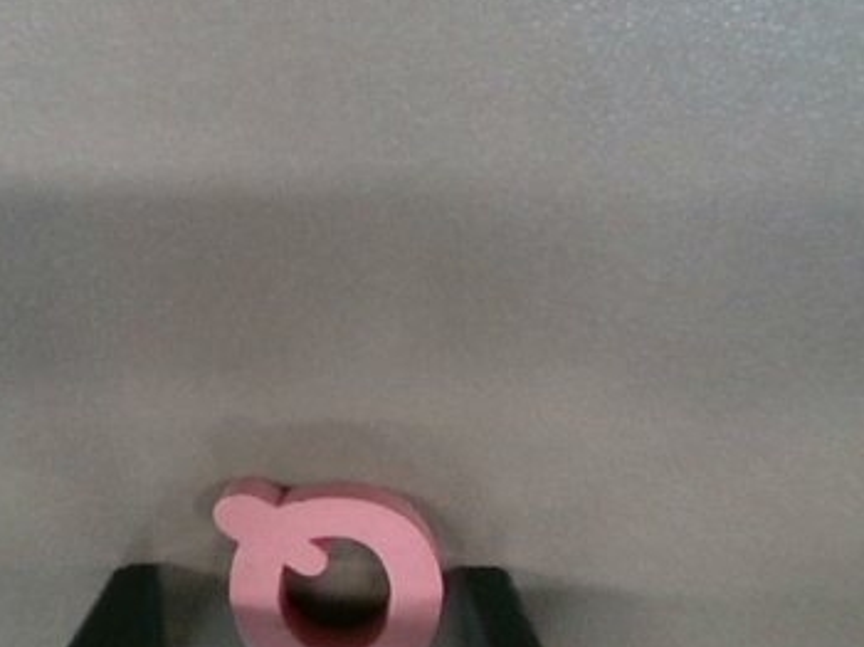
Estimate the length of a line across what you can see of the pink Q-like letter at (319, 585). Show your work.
Actual span ≈ 3.3 cm
Opposite edges: (230, 585), (443, 585)
Apparent span = 443 - 230 = 213 px
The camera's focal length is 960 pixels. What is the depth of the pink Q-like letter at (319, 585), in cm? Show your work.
Depth = focal length × actual span / apparent span = 960 × 3.3 / 213 = 14.9 cm
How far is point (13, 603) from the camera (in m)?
0.158
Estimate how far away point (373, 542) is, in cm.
14.5
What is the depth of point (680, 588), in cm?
15.3
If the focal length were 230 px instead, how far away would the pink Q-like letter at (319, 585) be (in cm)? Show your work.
Depth = focal length × actual span / apparent span = 230 × 3.3 / 213 = 3.6 cm
